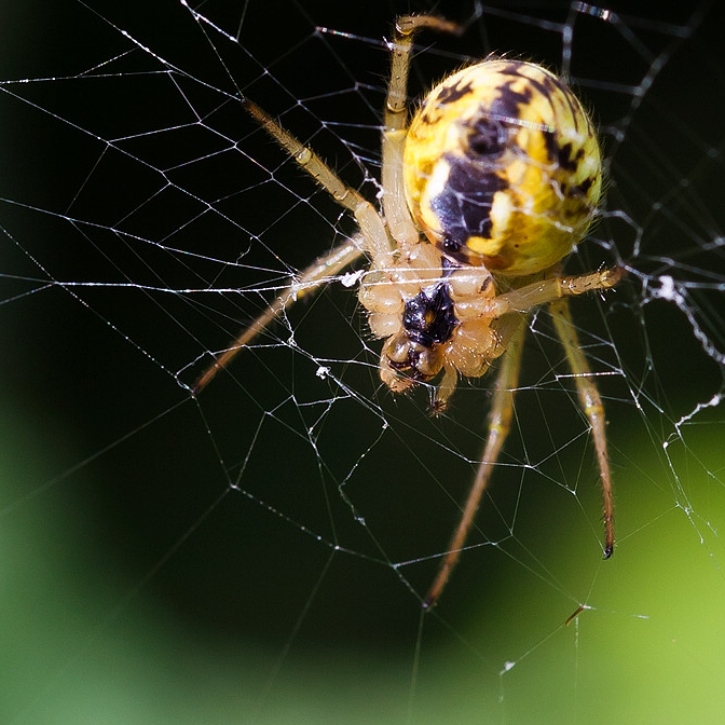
Input: Any idea how wide the spider at (466, 243) is? Tell me briefly.
Output: My estimate is 0.7 cm.
Input: What size is the spider at (466, 243) along its longest edge? Tell me briefly.
Output: Estimated 1.0 cm.
Input: The spider at (466, 243) is how far from the camera? Tell me briefly.
Output: About 1.5 cm from the camera.
